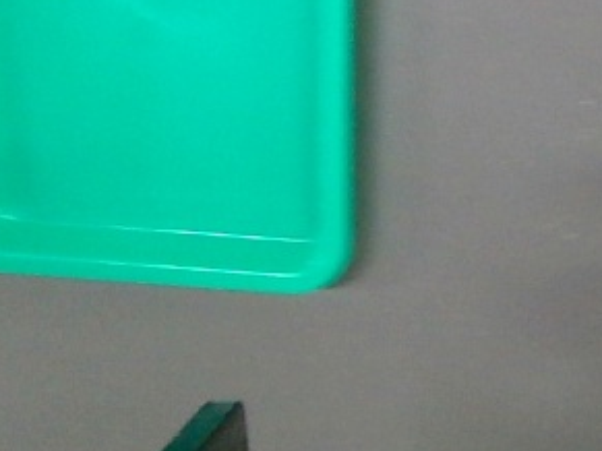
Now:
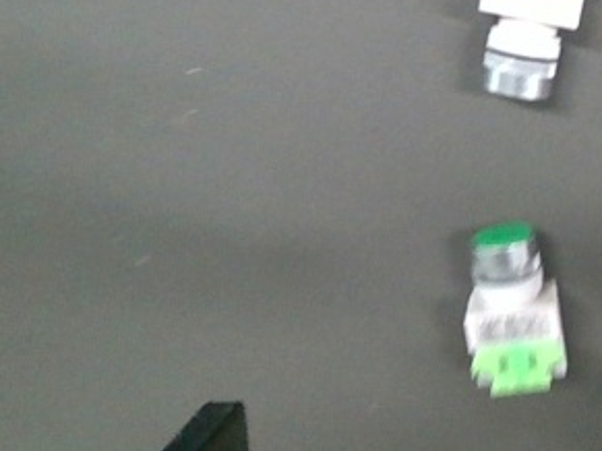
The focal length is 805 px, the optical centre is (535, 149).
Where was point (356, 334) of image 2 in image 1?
out of view
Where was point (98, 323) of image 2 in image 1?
[549, 283]
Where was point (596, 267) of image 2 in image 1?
out of view
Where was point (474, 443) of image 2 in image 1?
out of view
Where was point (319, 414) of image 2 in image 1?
out of view
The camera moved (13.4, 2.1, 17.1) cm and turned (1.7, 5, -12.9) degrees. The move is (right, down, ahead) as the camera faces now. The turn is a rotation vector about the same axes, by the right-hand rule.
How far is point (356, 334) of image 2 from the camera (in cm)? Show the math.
Same point in image 1: out of view, so can't triangulate
Depth ~ 34.9 cm
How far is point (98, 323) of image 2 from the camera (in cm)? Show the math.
Same point in image 1: (549, 283)
Lens distortion: small
Corrected for the turn = (549, 283) rotated by (-1.7, -5, 12.9) degrees = (446, 300)
Disparity in x = 446 - 98 = 348 px
Pixels from centre = 446 - 535 = -89 px
Depth = (focal length * move right - pixels from centre * move ahead) / disparity = (805 * 13.4 - (-89) * 17.1) / 348 = (10787 - (-1521.9)) / 348 = 12308.9 / 348 = 35.4 cm
